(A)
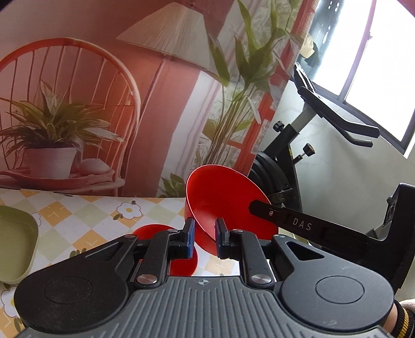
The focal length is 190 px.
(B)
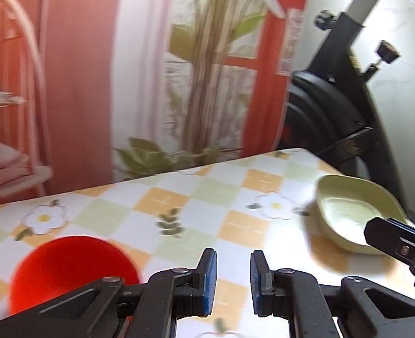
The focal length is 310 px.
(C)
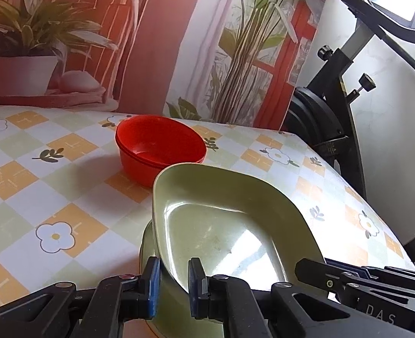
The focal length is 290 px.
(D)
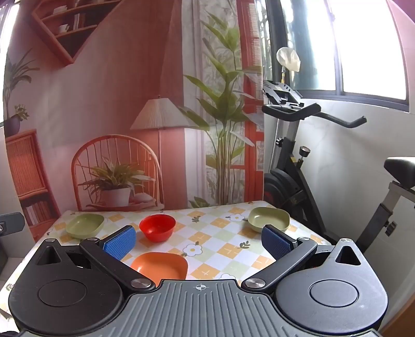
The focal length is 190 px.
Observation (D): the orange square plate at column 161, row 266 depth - 485 mm
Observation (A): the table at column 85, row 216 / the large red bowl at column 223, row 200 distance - 294 mm
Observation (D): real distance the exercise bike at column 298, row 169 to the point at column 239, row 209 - 381 mm
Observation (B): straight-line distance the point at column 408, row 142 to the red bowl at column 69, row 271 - 976 mm
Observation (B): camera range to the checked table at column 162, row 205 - 409 mm
